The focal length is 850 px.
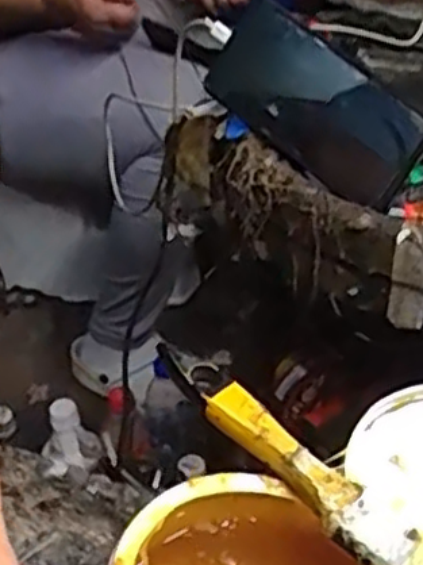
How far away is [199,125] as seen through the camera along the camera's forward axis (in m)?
0.687

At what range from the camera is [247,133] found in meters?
0.634

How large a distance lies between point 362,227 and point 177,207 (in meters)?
0.208

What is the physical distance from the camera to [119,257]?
1.167 meters

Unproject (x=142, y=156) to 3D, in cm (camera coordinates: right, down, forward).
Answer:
(-8.4, -15.3, 110.0)

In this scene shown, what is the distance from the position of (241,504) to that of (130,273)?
820 mm

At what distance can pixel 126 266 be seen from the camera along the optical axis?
45.61 inches

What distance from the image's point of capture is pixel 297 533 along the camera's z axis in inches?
13.25

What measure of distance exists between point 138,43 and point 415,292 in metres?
0.677

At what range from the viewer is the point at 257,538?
0.339 meters

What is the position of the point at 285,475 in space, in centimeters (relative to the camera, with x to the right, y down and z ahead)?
(2.9, 7.5, 32.7)

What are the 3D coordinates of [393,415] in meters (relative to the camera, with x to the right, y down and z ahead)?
(0.082, 0.060, 0.377)

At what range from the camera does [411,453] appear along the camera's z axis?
36.7 cm

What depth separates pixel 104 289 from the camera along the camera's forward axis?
3.849 feet

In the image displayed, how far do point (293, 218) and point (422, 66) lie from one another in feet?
0.546

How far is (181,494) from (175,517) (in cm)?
3.2

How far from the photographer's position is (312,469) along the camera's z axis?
1.053ft
